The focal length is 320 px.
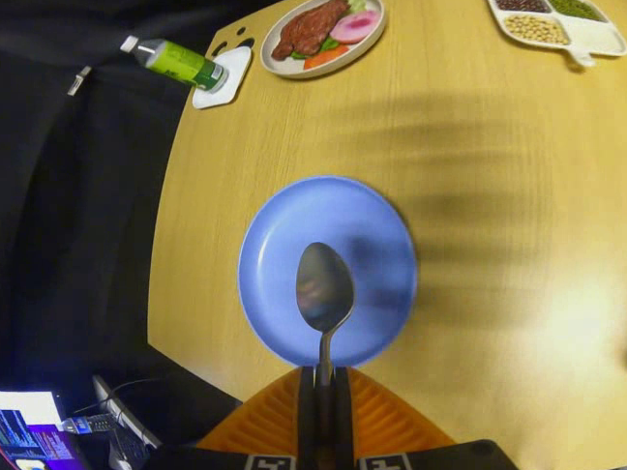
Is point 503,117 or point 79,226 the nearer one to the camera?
point 503,117

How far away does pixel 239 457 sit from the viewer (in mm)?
59

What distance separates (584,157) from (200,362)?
1.856 ft

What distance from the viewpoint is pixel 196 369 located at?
44.2cm

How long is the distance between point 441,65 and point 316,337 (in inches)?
14.33

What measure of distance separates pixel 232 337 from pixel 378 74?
1.390 feet

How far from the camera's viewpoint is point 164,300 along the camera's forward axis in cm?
51.5

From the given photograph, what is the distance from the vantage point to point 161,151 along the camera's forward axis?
0.898m

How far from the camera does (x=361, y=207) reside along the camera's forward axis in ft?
0.989

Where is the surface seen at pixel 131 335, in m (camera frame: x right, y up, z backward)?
(-0.624, -0.379, -0.899)

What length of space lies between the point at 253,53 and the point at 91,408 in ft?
4.213

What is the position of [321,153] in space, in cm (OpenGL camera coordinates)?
(0.9, 10.9, -35.7)

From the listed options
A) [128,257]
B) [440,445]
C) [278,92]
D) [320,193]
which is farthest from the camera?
[128,257]

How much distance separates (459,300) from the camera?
247mm

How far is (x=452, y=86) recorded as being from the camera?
0.273 meters

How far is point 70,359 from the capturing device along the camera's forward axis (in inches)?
28.87

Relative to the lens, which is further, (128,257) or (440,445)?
(128,257)
